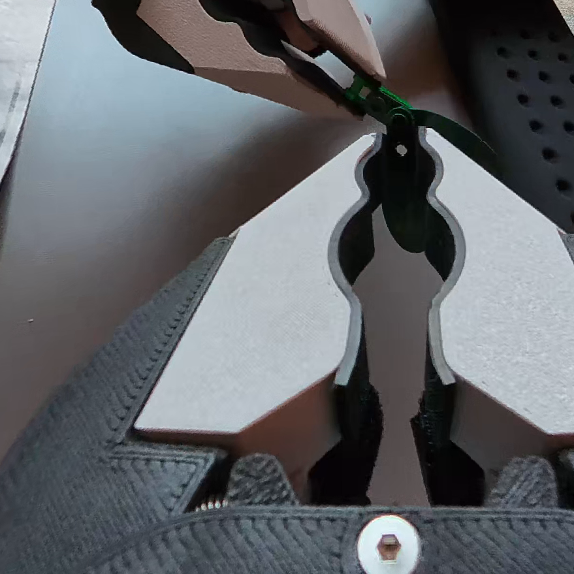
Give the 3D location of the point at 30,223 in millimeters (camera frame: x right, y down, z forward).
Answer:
(-109, -32, 264)

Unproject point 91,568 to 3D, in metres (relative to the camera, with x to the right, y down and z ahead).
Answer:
(-0.017, 0.025, 0.061)

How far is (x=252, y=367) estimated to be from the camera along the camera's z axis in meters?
0.08

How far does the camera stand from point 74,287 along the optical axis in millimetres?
252

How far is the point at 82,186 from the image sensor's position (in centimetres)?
27.2

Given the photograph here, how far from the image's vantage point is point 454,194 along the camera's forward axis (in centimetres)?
10.0

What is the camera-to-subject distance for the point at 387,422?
228 millimetres

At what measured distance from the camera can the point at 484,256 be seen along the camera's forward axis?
0.282 ft

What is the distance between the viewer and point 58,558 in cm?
6.6

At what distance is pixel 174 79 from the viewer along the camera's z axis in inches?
11.96

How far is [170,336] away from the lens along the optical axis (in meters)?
0.09
